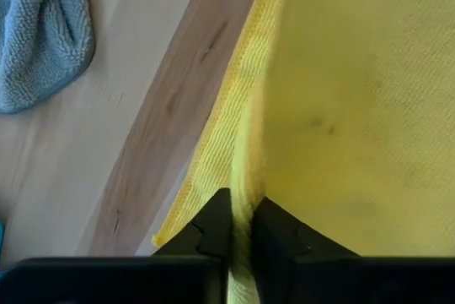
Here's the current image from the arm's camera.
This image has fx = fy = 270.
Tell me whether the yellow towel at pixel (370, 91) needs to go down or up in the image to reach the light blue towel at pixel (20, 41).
Up
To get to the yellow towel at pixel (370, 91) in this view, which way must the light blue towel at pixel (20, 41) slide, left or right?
Right
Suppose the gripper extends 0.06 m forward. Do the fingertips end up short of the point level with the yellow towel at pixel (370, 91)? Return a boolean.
False
